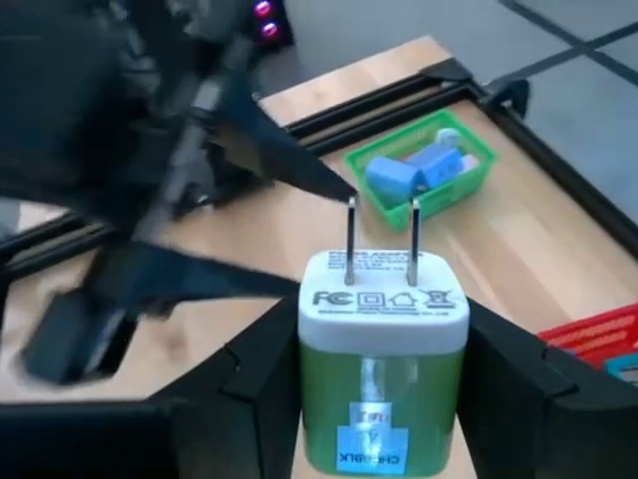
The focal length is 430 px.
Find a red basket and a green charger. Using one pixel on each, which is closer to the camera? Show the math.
Red basket: at (633, 330), depth ≈ 37.9 cm
Green charger: at (382, 306), depth ≈ 7.9 cm
Depths: 7.9 < 37.9
Answer: green charger
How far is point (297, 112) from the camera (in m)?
0.70
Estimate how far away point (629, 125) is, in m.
1.66
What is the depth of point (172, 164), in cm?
18.5
